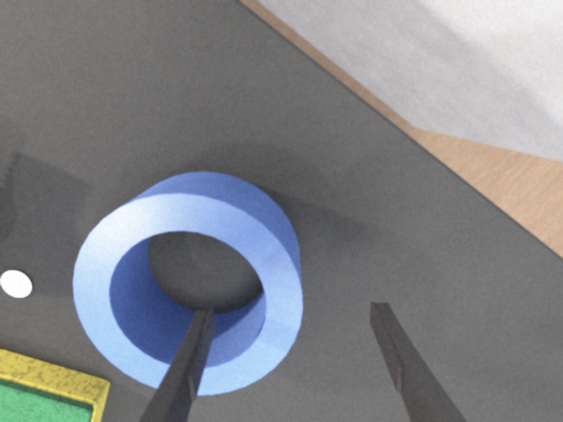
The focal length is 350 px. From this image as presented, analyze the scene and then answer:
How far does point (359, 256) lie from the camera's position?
0.212 m

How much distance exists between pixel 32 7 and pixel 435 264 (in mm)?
257

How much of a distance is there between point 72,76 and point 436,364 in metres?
0.278

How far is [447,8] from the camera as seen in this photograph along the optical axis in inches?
12.97

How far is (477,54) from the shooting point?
37.2 cm

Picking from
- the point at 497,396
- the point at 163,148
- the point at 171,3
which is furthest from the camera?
the point at 497,396

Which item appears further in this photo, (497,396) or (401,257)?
(497,396)

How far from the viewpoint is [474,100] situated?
0.500 meters

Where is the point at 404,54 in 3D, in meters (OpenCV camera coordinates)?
(0.184, -0.235, 0.527)

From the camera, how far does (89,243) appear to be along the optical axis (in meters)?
0.161

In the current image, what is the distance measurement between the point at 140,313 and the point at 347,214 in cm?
12.9

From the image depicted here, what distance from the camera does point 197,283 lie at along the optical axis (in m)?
0.220

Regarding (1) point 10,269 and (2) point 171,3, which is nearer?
(2) point 171,3

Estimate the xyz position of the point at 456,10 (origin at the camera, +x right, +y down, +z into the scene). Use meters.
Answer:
(0.161, -0.183, 0.322)

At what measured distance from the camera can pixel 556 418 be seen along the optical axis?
24.5 cm

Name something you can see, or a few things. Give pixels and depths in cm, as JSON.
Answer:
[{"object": "coin", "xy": [17, 283], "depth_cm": 22.1}, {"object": "sponge", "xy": [47, 391], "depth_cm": 22.3}]

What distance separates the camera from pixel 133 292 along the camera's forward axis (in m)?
0.194

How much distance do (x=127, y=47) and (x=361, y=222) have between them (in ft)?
0.515
